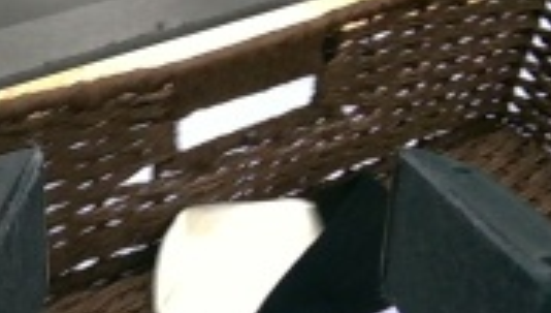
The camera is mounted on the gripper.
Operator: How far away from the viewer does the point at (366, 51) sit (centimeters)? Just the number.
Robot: 34.8
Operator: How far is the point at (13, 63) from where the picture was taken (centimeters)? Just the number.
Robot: 149.3
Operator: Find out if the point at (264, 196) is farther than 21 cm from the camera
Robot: Yes.
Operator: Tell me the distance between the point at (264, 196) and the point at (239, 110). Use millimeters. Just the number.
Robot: 51
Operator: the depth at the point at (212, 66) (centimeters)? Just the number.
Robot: 29.3
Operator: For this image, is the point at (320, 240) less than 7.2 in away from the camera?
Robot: No.
